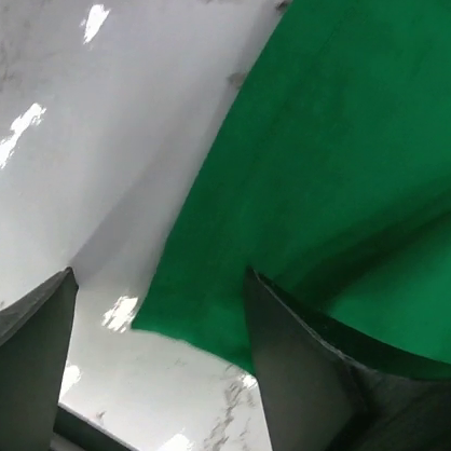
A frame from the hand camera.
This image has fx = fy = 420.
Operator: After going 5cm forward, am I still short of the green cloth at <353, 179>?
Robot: No
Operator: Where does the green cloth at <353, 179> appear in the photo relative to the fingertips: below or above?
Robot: Above
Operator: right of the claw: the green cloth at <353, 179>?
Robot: Yes
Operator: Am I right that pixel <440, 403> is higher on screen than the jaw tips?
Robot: No
